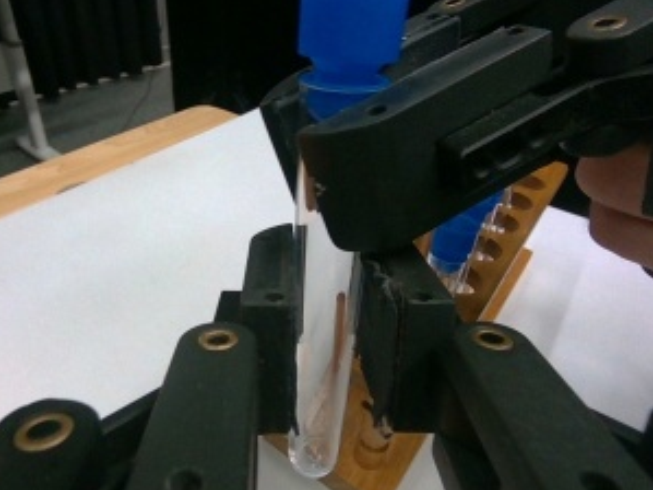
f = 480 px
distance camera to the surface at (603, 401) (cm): 29
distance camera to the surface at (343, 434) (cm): 23
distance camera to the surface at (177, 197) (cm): 40
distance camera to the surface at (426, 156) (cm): 8
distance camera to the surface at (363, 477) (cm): 21
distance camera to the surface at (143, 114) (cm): 202
